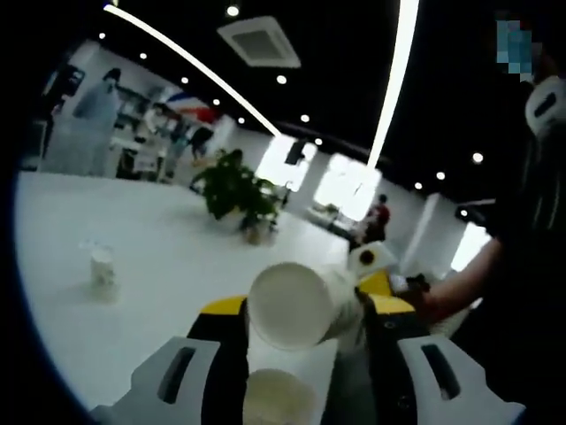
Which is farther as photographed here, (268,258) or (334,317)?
(268,258)

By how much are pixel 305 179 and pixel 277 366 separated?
18.313ft

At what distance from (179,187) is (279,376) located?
1.285 metres

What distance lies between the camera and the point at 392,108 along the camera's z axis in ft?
6.678

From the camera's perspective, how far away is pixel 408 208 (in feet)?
15.970

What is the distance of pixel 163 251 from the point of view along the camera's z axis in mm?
407

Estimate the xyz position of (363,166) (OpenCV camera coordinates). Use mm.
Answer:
(1819, -1546, 5282)

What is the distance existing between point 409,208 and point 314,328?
5689mm

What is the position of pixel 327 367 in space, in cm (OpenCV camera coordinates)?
(5.0, 30.3, 29.3)

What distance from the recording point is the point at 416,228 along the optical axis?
4698mm

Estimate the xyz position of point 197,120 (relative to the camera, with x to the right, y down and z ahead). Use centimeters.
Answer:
(-316.5, -290.9, 446.1)

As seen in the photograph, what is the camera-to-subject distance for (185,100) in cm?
377.1

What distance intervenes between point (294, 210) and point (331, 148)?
2.249m

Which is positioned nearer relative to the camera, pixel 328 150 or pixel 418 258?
pixel 418 258

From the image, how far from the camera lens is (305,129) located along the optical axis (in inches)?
196.55

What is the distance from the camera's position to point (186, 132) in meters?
3.191

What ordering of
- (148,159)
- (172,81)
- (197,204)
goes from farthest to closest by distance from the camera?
(172,81), (148,159), (197,204)

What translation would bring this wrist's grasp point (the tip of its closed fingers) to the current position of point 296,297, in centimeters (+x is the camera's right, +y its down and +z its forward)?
(-0.1, -0.9, -3.1)

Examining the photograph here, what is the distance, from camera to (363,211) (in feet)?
17.015

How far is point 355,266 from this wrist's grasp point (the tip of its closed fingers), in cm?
17.1

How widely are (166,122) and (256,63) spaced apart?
308.7cm

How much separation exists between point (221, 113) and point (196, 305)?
6.567m

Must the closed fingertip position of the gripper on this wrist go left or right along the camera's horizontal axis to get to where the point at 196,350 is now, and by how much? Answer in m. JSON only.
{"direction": "left", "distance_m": 0.041}

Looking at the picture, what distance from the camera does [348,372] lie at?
28.2cm

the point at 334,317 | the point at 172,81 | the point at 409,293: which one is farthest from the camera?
the point at 172,81

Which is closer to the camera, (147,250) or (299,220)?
(147,250)

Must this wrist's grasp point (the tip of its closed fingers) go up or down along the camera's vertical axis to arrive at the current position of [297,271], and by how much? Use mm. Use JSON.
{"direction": "up", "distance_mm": 22}
